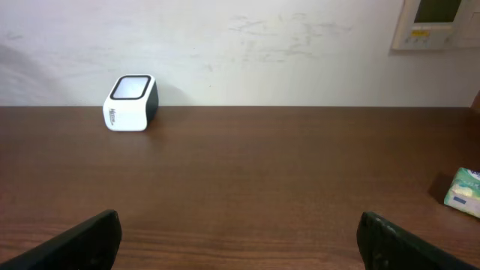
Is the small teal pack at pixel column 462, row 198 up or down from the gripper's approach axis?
You'd move down.
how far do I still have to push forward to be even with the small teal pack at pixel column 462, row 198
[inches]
Looks like 7.0 in.
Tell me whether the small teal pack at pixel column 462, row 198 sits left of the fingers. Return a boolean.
False
